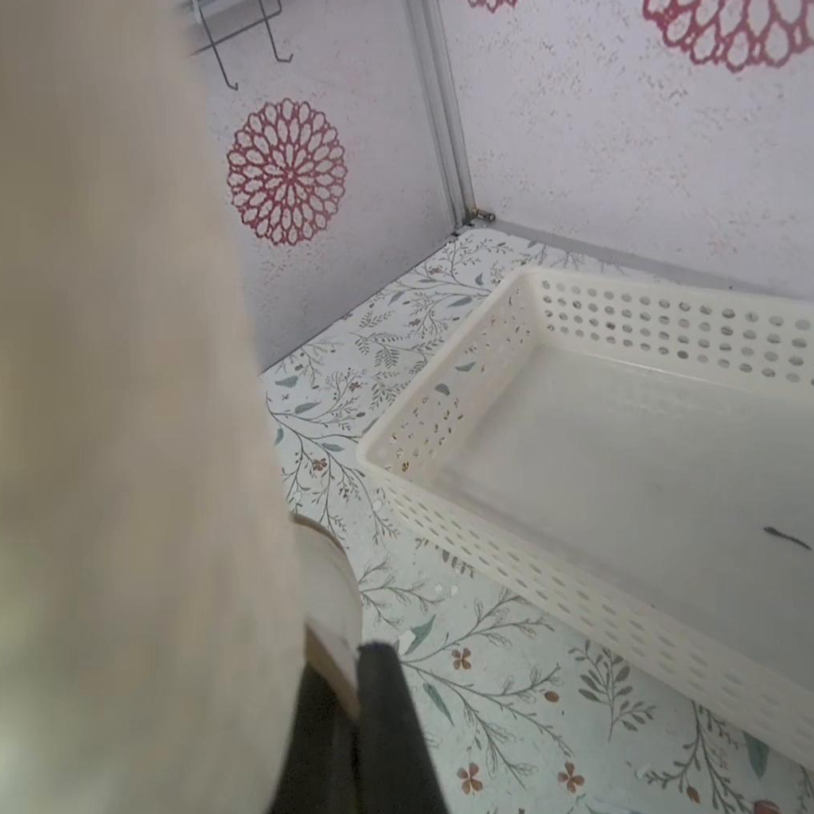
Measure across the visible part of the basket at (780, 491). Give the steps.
Actual size ~ 25.8 cm
Edges: (699, 702), (755, 296)
Apparent size = sqrt((755 - 699)**2 + (702 - 296)**2) = 410 px
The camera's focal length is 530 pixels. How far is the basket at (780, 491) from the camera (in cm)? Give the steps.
Distance from the camera = focal length * actual size / apparent size = 530 * 25.8 / 410 = 33.4 cm
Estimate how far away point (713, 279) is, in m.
0.558
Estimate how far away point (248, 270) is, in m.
0.723
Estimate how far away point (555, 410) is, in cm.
47.6
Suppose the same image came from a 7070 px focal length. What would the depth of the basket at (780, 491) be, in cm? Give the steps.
Distance from the camera = focal length * actual size / apparent size = 7070 * 25.8 / 410 = 444.9 cm
